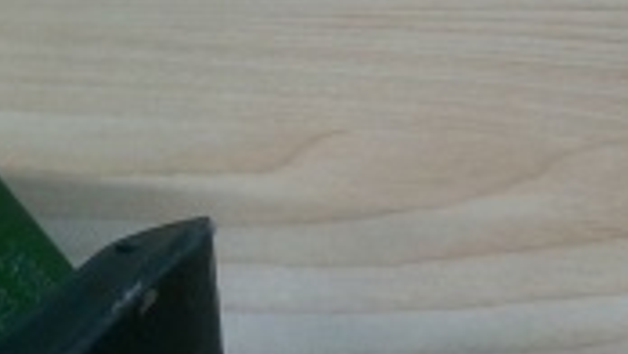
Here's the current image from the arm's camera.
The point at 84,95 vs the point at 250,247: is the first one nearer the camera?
no
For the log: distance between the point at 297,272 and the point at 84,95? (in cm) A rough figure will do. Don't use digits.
eight centimetres
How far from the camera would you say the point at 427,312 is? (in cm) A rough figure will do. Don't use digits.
fourteen centimetres
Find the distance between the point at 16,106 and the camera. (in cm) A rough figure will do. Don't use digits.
twenty-one centimetres
